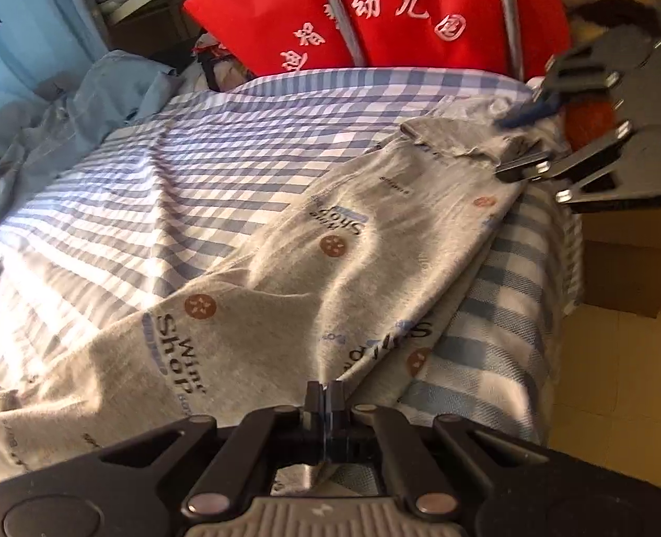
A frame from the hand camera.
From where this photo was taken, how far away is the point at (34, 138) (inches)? Estimated at 37.4 in.
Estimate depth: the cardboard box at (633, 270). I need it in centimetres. The depth is 74.4 cm.
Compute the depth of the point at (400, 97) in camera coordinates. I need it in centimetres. Approximately 48.3 cm.
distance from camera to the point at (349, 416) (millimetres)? Maybe 105 mm.
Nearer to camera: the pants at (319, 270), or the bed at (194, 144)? It looks like the pants is nearer.
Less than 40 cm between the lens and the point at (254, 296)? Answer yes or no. yes
